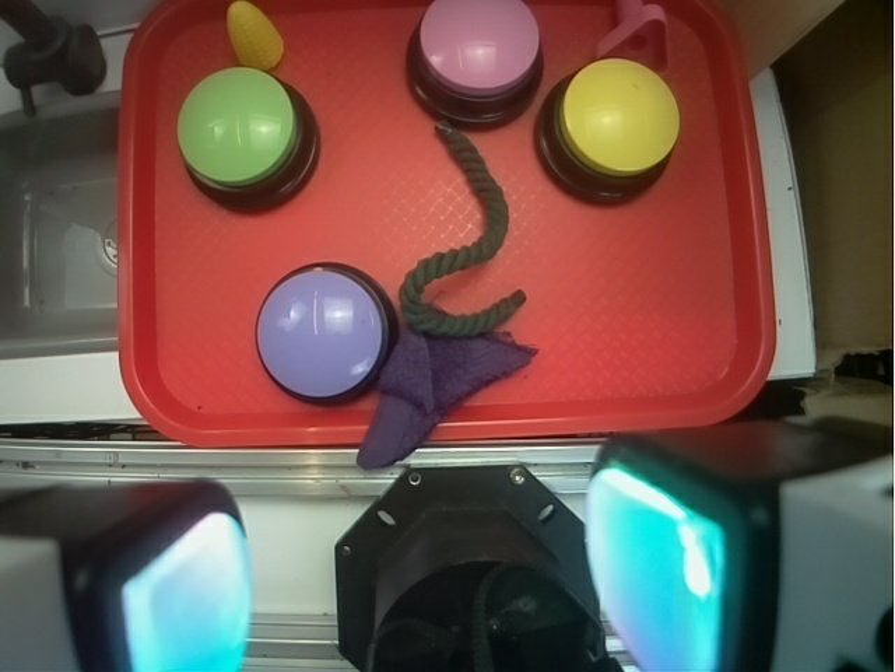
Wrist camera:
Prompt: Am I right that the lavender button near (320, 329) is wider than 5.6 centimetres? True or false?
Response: true

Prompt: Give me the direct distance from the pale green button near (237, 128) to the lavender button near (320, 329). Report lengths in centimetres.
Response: 12.3 centimetres

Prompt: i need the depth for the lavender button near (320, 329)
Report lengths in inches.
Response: 10.0 inches

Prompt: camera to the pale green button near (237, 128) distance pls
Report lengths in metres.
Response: 0.252 metres

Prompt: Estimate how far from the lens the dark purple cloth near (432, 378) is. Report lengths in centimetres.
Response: 26.4 centimetres

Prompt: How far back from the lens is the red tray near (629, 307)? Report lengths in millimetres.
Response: 290 millimetres

